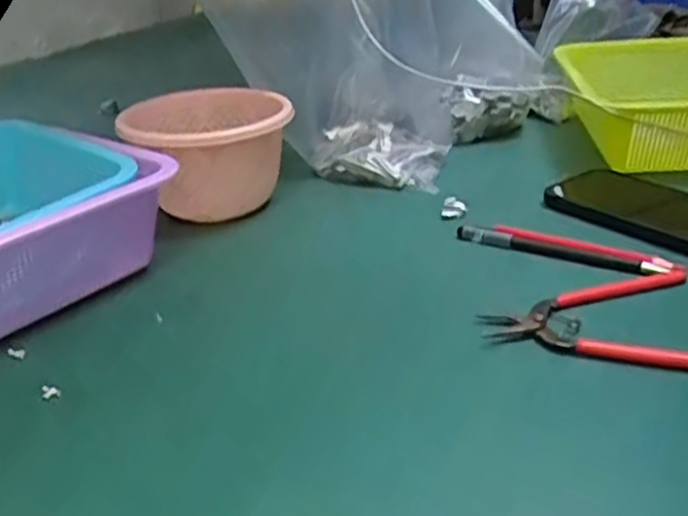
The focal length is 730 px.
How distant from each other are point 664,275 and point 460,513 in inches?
8.36

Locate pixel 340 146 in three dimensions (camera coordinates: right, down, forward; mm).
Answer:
(-3, -112, 737)

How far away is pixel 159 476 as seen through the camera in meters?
0.360

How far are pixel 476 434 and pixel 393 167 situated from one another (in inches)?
12.05

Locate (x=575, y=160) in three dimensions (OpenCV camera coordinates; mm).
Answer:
(260, -109, 824)

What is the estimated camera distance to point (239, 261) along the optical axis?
1.764ft

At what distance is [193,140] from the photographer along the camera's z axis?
596 mm

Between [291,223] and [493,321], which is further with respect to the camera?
[291,223]

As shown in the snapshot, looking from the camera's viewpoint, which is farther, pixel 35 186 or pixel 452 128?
pixel 452 128

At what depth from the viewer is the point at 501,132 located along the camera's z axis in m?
0.785

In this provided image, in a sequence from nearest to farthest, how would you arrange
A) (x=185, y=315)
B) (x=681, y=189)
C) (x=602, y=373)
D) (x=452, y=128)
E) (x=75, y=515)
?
1. (x=75, y=515)
2. (x=602, y=373)
3. (x=185, y=315)
4. (x=681, y=189)
5. (x=452, y=128)

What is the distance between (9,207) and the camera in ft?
1.990

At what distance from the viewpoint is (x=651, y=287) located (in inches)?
19.55

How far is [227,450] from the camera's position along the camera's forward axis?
372 mm

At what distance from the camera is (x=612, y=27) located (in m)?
0.917

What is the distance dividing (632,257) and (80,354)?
0.382 meters

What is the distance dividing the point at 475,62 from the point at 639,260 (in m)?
0.370

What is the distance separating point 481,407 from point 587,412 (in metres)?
0.063

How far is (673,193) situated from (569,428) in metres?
0.276

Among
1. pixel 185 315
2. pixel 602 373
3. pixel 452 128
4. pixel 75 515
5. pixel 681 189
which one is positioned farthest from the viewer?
pixel 452 128

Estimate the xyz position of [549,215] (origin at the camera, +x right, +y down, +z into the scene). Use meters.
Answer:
(0.178, -0.037, 0.636)

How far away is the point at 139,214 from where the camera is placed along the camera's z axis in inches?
20.81

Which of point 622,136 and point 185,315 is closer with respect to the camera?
point 185,315
